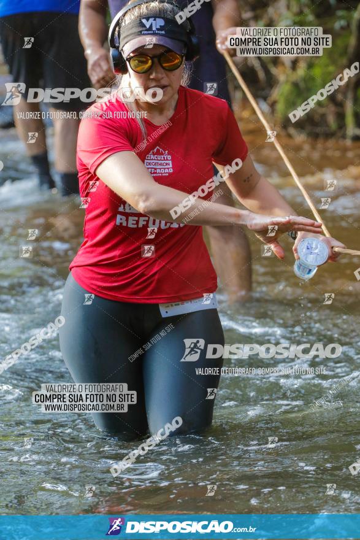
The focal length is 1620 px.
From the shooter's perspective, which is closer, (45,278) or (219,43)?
(219,43)

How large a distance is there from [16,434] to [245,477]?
1.55 metres

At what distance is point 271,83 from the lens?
19.8m

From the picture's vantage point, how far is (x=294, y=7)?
17781mm

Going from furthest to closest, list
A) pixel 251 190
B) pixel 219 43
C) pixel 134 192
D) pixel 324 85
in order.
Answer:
pixel 324 85
pixel 219 43
pixel 251 190
pixel 134 192

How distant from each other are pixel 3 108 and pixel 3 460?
1577 centimetres

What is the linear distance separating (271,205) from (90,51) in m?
3.18

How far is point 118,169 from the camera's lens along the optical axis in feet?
17.4

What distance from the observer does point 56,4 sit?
36.9 ft

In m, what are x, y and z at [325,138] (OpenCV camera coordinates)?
(1.61, -1.45, 17.87)

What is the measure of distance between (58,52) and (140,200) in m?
6.46

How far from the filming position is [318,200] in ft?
43.5

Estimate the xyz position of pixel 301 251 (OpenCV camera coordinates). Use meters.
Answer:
(0.43, -0.06, 5.71)

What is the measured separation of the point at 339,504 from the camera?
4992mm

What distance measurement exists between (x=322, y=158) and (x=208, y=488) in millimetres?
11273

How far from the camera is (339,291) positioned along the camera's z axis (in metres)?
9.98

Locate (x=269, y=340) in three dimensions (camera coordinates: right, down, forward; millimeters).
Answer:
(487, 385, 8797)

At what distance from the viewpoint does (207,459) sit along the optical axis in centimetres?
577

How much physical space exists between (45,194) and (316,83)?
13.6ft

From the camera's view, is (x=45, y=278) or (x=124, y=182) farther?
(x=45, y=278)

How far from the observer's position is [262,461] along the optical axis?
18.9ft

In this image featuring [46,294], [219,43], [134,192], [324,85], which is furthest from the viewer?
[324,85]

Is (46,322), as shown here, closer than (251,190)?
No
